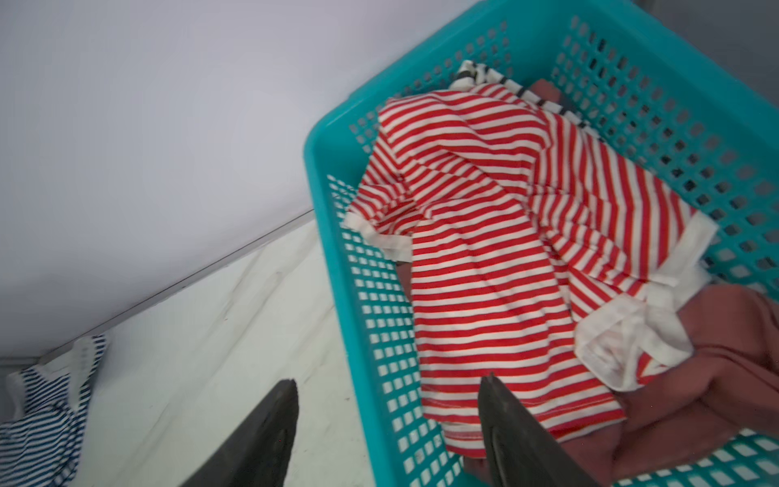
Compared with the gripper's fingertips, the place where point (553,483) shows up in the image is lower.
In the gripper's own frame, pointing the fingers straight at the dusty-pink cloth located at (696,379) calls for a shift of 0.179 m right and 0.051 m down.
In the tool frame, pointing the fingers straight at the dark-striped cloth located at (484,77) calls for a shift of 0.082 m right and 0.098 m up.
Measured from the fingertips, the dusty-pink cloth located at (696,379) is 0.192 m away.
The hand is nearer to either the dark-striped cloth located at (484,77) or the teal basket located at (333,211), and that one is the teal basket.
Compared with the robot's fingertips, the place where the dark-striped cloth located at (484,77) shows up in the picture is higher.
